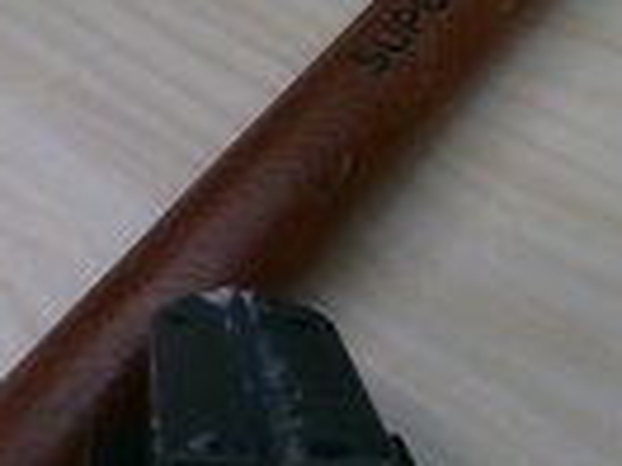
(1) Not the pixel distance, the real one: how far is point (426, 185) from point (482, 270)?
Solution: Approximately 1.4 cm.
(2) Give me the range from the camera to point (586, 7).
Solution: It's 16.0 cm away.
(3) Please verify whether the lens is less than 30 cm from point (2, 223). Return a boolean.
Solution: True
